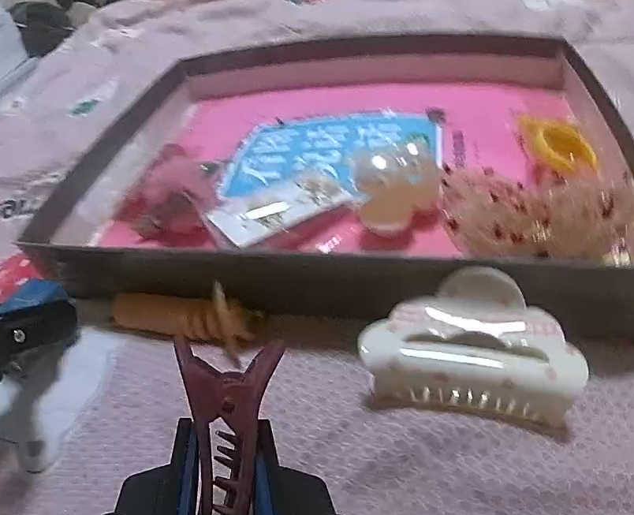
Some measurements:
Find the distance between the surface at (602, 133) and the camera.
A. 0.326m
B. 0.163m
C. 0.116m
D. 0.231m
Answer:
D. 0.231m
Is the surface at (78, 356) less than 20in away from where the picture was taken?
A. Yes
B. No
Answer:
A. Yes
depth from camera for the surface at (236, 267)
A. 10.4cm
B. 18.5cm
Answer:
B. 18.5cm
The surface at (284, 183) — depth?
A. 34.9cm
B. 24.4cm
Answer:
B. 24.4cm
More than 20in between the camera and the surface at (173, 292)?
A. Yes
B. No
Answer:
B. No
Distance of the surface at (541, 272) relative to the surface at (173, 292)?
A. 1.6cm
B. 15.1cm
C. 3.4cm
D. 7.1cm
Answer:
B. 15.1cm
